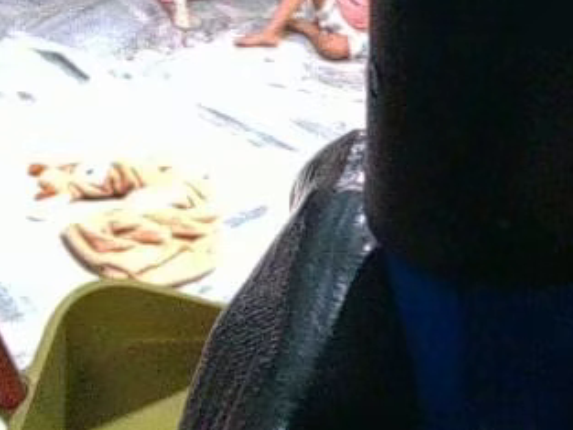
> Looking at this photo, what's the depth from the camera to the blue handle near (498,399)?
about 2.5 inches
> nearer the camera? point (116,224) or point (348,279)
point (348,279)
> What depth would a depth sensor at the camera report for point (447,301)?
about 2.4 inches
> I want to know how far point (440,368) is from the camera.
about 2.5 inches
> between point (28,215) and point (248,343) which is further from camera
point (28,215)
